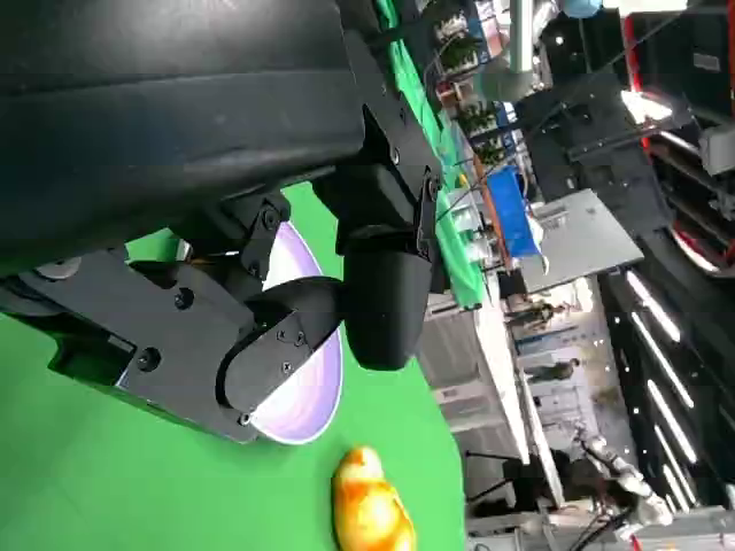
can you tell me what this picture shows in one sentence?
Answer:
a black robot gripper is over a green surface with a pale purple dish and a yellow-orange object on it, in a big indoor space with lots of equipment in the background.
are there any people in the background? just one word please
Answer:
yes
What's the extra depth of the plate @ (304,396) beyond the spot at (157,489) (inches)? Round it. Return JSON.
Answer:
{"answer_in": 6}
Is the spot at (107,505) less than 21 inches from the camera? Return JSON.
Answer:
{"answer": true}
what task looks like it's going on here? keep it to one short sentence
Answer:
the gripper seems to be handling or reaching for a light purple dish on the table.
